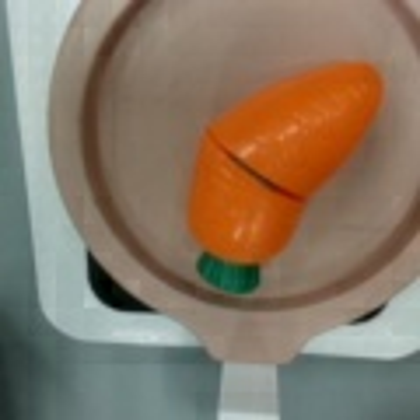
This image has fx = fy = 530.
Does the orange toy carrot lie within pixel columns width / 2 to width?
yes

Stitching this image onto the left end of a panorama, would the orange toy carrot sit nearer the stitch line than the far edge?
yes

